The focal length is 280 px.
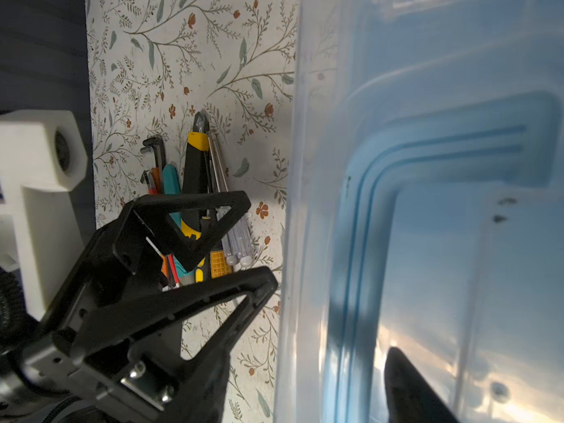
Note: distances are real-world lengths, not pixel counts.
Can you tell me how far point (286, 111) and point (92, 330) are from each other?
207mm

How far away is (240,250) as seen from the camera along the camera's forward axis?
11.63 inches

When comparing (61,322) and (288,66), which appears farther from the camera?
(288,66)

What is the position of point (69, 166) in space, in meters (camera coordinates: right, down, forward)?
(-0.103, -0.021, 0.146)

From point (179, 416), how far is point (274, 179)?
0.220 metres

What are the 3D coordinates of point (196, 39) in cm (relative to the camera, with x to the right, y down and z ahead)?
(-9.9, -19.1, 33.4)

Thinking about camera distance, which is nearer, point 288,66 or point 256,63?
point 288,66

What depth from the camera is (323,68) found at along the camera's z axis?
0.227 meters

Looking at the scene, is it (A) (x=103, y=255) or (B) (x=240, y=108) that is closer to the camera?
(A) (x=103, y=255)

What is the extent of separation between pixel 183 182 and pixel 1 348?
0.738 ft

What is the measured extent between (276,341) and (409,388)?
0.240 m

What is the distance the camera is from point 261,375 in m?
0.312

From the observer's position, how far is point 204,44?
0.325m

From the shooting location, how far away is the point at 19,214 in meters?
0.131

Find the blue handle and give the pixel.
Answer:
(357,221)

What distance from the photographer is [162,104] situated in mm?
395

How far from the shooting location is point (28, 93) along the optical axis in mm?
534

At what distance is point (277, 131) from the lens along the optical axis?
0.266m
